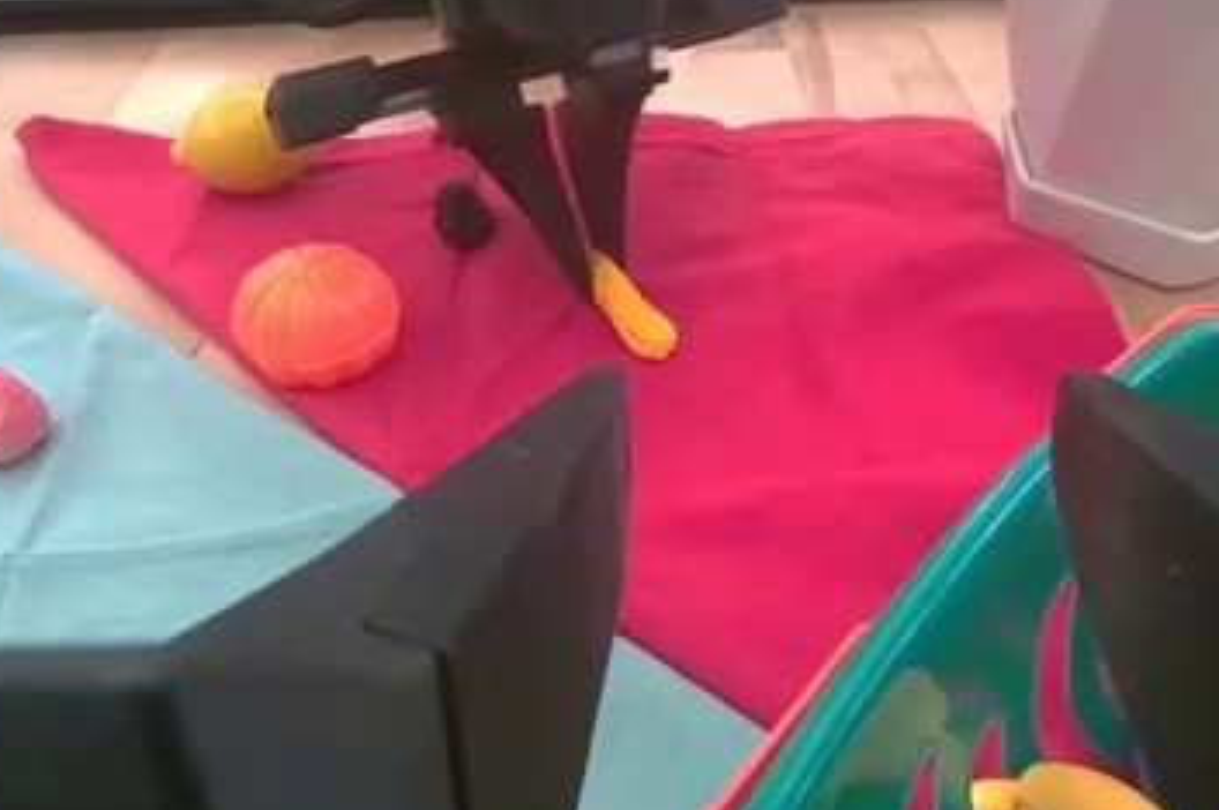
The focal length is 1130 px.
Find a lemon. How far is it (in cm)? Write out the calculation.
Position in the image: (226, 147)
Edges: (200, 107), (279, 185)
Span in the image = sqrt((279 - 200)^2 + (185 - 107)^2) = 111 px
True span ≈ 4.4 cm
Depth = focal length * true span / span in the image = 1130 * 4.4 / 111 = 44.8 cm
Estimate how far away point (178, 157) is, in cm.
45.8
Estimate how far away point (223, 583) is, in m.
0.31
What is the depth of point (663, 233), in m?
0.44
